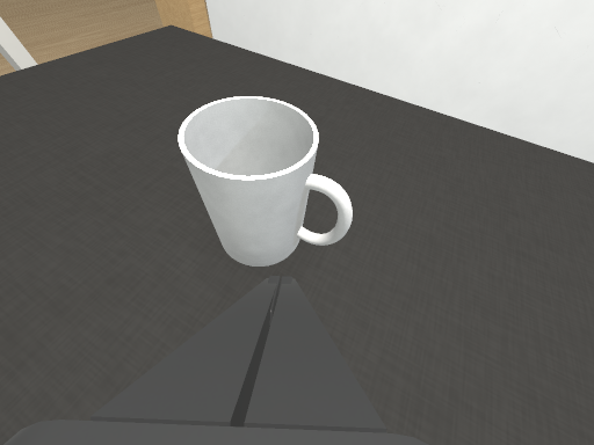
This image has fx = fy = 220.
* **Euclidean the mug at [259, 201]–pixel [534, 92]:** 0.60 metres
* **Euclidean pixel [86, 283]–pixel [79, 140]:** 0.21 metres
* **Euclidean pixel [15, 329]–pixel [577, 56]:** 0.79 metres
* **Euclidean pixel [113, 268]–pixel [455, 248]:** 0.33 metres
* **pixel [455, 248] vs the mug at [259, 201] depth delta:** 0.11 metres
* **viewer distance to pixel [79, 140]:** 0.27 metres
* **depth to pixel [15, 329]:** 0.16 metres
